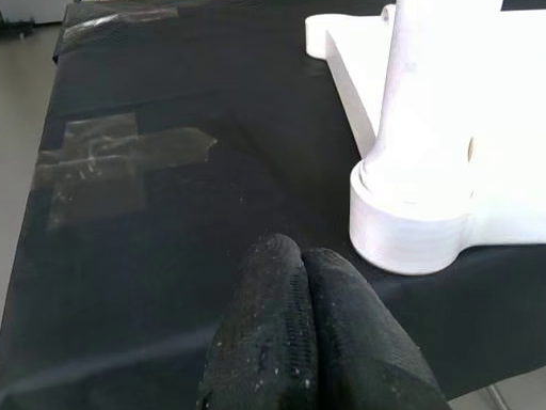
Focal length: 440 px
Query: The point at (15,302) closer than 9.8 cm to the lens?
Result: No
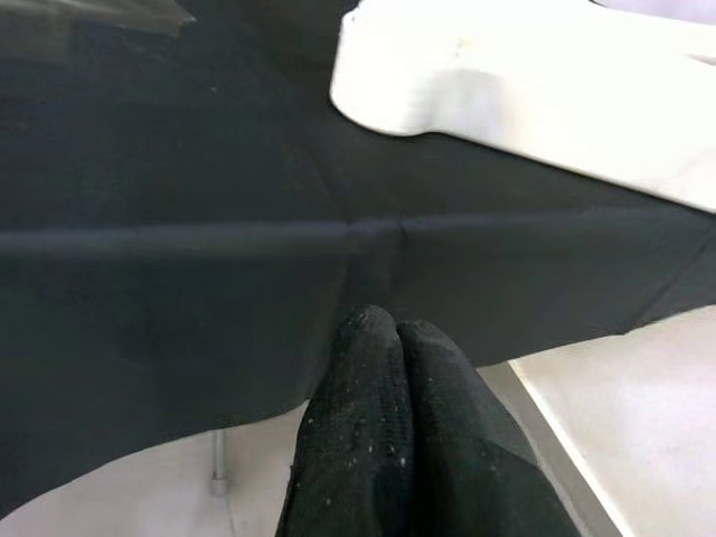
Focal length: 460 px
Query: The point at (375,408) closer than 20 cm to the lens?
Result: Yes
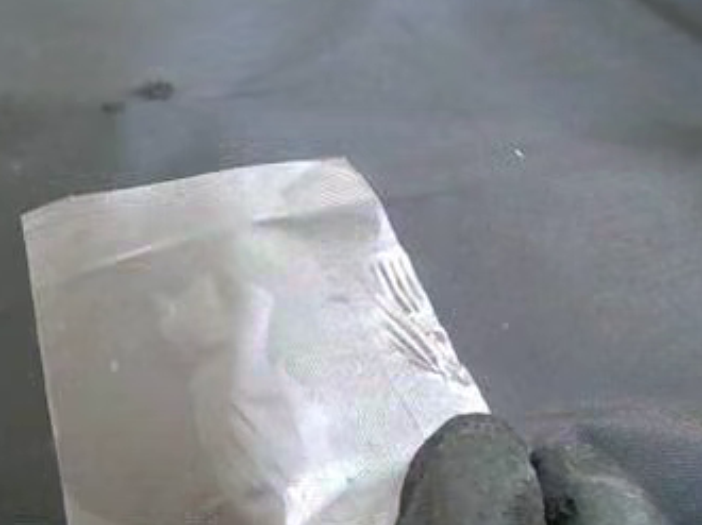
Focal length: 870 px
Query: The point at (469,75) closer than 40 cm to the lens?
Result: Yes
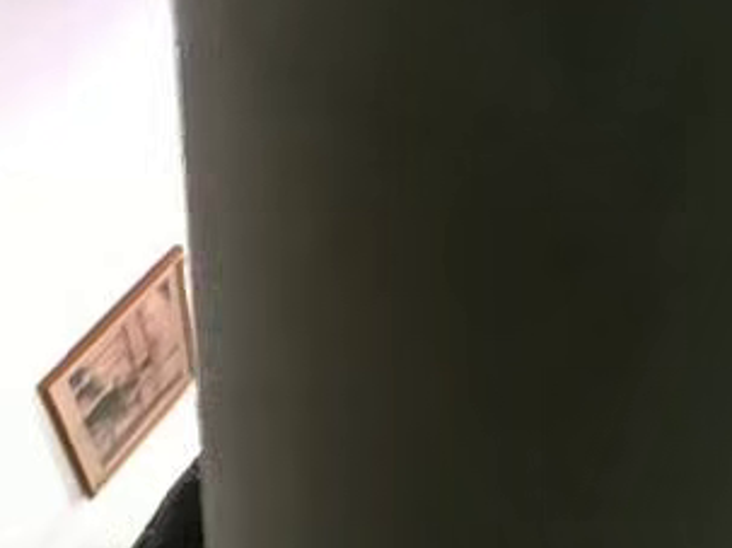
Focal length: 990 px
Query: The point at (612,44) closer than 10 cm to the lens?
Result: Yes
